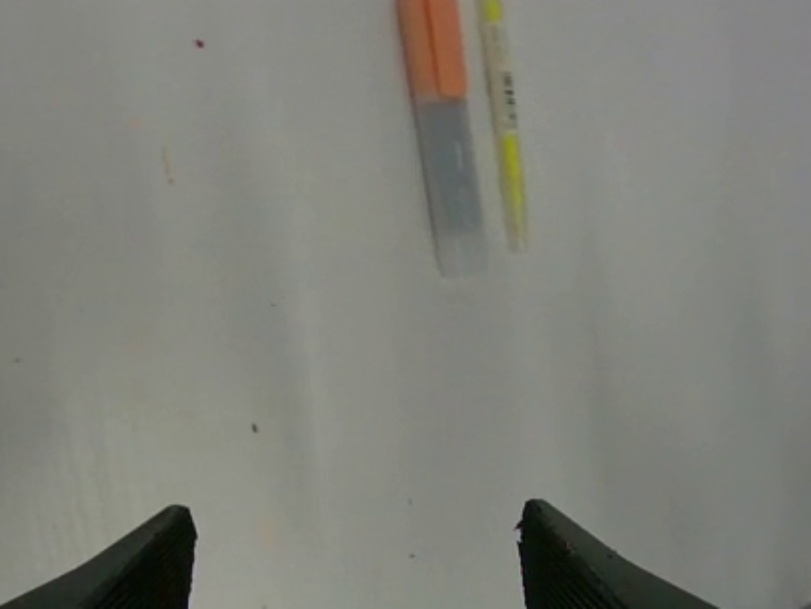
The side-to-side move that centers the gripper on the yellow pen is 6.5 centimeters to the right.
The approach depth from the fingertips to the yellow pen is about 25.8 centimeters.
